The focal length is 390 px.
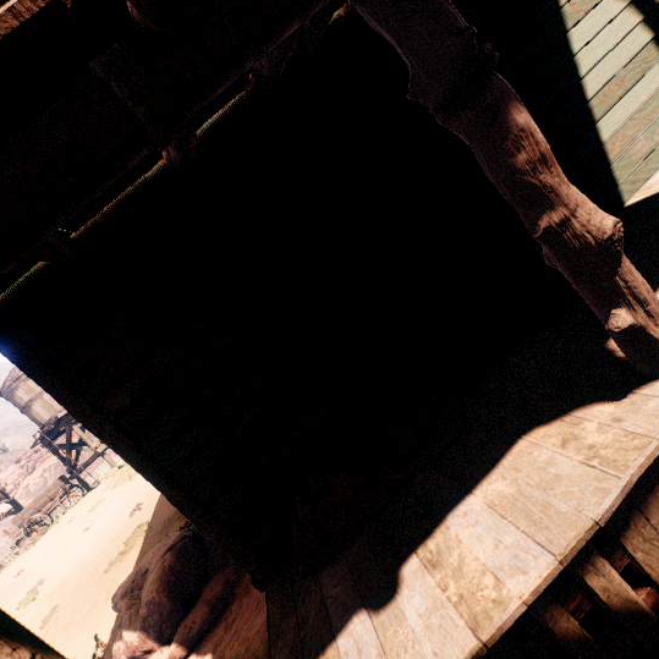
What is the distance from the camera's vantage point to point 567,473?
204 centimetres

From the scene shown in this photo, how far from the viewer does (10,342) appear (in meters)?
3.04

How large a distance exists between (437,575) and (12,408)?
9469 cm

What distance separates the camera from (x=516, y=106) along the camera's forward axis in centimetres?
182

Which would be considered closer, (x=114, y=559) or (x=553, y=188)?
(x=553, y=188)

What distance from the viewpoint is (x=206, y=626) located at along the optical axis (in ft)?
17.9

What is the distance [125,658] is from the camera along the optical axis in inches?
236

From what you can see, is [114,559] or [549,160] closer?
[549,160]

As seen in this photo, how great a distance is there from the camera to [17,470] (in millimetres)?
47455

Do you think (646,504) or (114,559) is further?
(114,559)

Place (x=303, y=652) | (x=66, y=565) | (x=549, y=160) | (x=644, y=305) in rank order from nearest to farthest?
(x=549, y=160)
(x=644, y=305)
(x=303, y=652)
(x=66, y=565)

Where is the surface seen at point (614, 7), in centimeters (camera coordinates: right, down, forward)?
(287, -322, 411)

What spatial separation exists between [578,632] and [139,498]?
15.1m

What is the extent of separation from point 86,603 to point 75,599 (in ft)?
2.86

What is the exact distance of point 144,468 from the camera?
10.6 feet

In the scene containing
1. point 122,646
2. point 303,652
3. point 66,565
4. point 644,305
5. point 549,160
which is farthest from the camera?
point 66,565

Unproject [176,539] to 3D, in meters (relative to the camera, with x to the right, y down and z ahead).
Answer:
(-2.81, 3.88, 6.99)

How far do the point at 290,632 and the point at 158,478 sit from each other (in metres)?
1.57

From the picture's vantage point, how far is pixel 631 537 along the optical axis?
75.5 inches

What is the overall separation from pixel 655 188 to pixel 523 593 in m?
4.13

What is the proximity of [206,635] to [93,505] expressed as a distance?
46.0ft

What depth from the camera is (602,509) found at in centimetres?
177

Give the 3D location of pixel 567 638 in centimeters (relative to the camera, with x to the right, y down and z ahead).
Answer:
(116, 151, 183)
